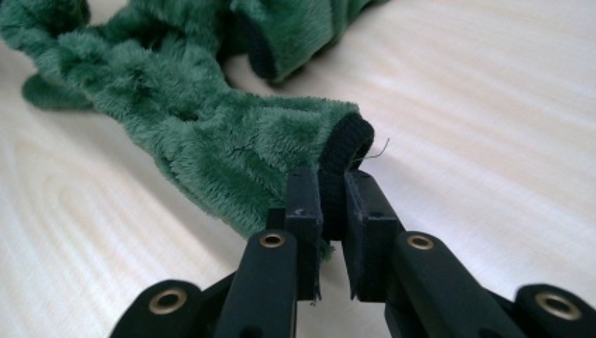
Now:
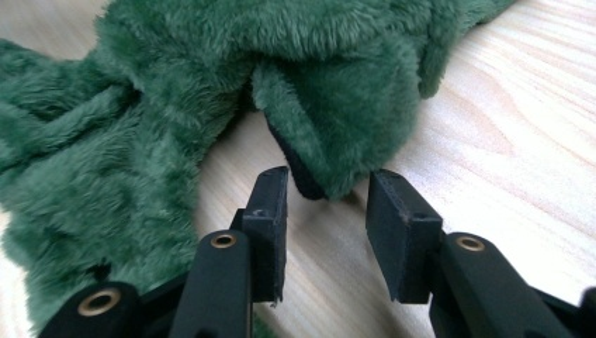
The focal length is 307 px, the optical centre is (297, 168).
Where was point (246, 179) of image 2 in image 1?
hidden
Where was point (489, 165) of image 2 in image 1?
[379, 84]
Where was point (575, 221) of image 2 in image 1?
[429, 110]
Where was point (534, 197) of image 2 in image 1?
[406, 99]
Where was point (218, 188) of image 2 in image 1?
hidden
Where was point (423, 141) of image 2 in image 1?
[337, 74]
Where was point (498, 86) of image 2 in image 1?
[386, 40]
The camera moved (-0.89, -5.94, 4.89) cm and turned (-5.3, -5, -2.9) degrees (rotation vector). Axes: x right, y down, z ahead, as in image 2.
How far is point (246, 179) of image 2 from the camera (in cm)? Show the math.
Same point in image 1: hidden, so can't triangulate
Estimated depth ~ 12.8 cm
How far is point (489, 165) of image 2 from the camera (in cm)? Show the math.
Same point in image 1: (379, 84)
Lens distortion: small
Corrected for the turn = (379, 84) rotated by (5.3, 5, 2.9) degrees = (417, 55)
Shift in y = 55 - 165 = -110 px
Pixels from centre = 55 - 168 = -113 px
Depth = (focal length * move down - pixels from centre * move ahead) / shift = (307 * (-5.94) - (-113) * 4.89) / (-110) = (-1823.58 - (-552.57)) / (-110) = -1271.01 / (-110) = 11.6 cm
